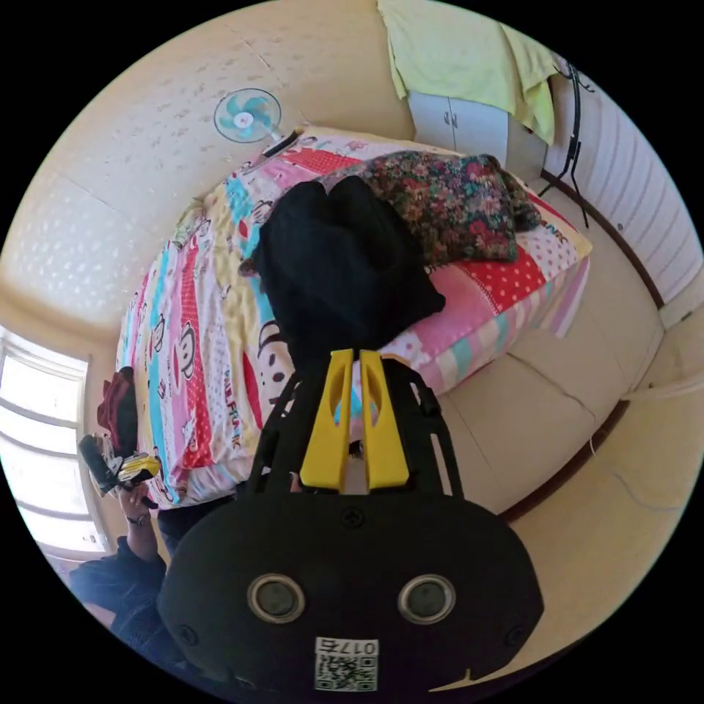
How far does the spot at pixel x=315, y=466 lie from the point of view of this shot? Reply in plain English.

The depth of the spot at pixel x=315, y=466 is 62 mm.

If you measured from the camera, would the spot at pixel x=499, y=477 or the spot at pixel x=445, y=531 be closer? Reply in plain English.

Comparing how far the spot at pixel x=499, y=477 and the spot at pixel x=445, y=531 are from the camera, the nearer is the spot at pixel x=445, y=531.

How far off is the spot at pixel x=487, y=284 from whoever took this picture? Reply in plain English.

The z-distance from the camera to the spot at pixel x=487, y=284 is 204 mm.

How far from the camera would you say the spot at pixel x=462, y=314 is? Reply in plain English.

The spot at pixel x=462, y=314 lies at roughly 212 mm from the camera.

